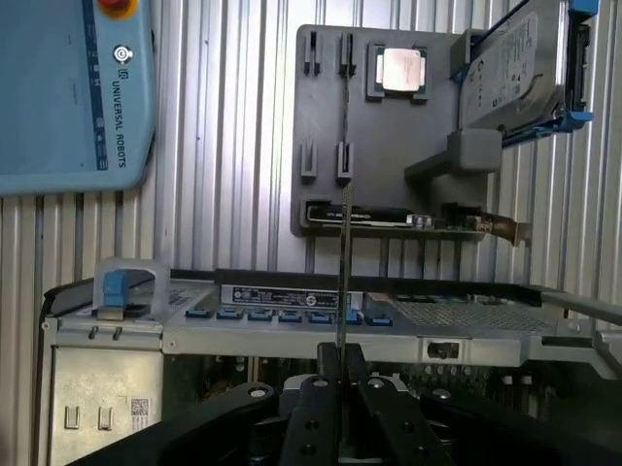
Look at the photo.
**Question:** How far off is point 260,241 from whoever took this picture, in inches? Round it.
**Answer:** 16 inches.

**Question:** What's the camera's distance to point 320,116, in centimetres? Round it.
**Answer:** 39 centimetres.

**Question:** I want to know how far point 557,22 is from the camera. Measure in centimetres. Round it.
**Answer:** 26 centimetres.

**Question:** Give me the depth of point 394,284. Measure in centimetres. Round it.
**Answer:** 39 centimetres.

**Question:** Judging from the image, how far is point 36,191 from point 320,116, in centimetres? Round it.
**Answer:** 28 centimetres.

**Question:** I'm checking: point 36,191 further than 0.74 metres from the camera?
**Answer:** No.

